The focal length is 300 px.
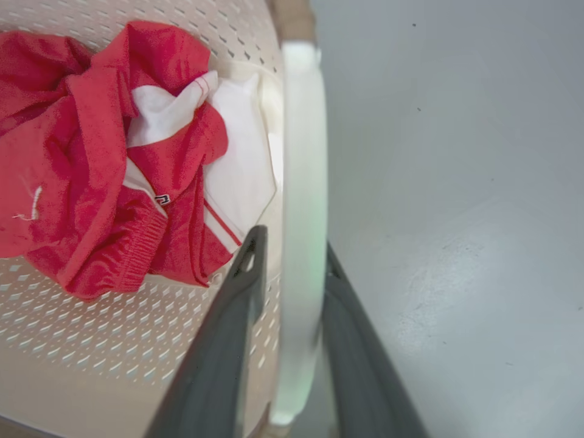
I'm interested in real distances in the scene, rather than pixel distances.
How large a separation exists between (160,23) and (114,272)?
173 mm

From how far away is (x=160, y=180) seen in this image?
211mm

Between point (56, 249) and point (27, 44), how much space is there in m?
0.142

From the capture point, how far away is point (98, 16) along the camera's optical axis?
0.183 m

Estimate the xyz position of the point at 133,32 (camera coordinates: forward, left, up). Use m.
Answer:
(0.190, 0.106, 0.125)

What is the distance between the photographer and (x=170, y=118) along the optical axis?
20.1cm

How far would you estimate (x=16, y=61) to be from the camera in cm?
18.5

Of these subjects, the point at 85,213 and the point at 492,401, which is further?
the point at 492,401

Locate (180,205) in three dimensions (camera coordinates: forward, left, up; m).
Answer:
(0.225, 0.085, 0.011)

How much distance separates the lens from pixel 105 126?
7.22 inches

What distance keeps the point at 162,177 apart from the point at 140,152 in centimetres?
2.2

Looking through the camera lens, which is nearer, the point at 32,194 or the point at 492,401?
the point at 32,194

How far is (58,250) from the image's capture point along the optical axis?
192 mm

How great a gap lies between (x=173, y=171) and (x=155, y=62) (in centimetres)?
7.8

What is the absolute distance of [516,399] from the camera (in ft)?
0.801

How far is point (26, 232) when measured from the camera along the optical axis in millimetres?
182

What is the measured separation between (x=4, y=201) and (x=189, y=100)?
0.440ft

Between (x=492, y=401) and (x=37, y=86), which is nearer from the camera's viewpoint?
(x=37, y=86)

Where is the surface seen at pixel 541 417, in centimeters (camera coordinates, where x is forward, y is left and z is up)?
(24.3, -20.7, -16.5)

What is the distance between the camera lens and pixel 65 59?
0.197 metres
